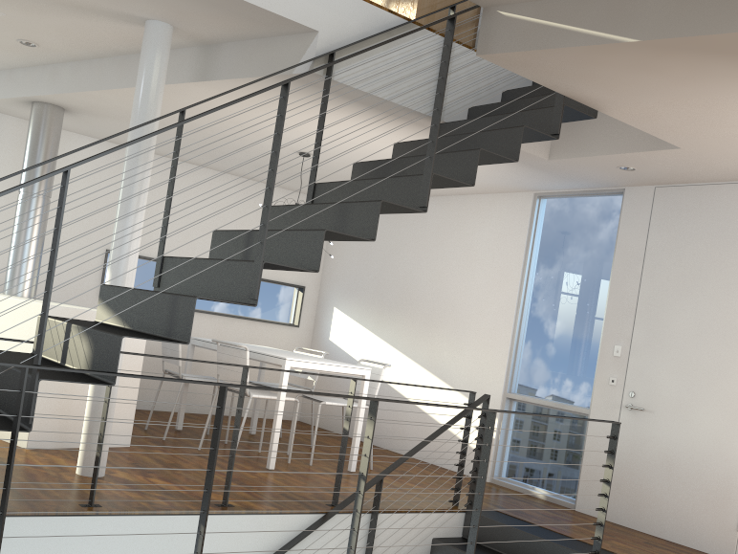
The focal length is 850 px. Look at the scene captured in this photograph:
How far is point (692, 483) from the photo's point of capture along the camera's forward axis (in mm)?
5031

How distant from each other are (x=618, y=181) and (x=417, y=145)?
6.01 ft

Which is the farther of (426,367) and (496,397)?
(426,367)

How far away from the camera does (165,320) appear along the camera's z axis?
3085mm

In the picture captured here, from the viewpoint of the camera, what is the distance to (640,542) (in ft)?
16.0

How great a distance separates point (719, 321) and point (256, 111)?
306 cm

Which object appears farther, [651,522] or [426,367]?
[426,367]

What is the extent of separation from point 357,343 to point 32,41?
3.82 m

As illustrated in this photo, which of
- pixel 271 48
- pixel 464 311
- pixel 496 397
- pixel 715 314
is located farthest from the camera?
pixel 464 311

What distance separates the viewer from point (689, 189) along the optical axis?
17.7 feet

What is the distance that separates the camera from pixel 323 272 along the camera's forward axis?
8402 mm

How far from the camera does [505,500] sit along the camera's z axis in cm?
559

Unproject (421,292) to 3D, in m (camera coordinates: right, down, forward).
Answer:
(0.44, 0.13, 7.22)

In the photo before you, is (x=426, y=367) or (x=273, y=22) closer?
(x=273, y=22)

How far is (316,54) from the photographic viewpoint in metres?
4.28

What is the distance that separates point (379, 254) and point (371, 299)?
0.42 meters

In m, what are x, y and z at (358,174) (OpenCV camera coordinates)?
(-0.05, -0.52, 4.40)

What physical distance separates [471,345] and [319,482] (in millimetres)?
1976

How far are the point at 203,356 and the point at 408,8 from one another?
159 inches

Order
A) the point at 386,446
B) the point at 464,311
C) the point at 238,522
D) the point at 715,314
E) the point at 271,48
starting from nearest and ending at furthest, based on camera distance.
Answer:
the point at 238,522
the point at 271,48
the point at 715,314
the point at 464,311
the point at 386,446

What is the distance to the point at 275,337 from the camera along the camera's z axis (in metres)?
8.12

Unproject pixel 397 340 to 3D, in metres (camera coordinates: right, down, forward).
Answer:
(0.24, 0.55, 7.36)

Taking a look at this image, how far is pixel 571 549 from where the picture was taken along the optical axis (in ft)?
14.6
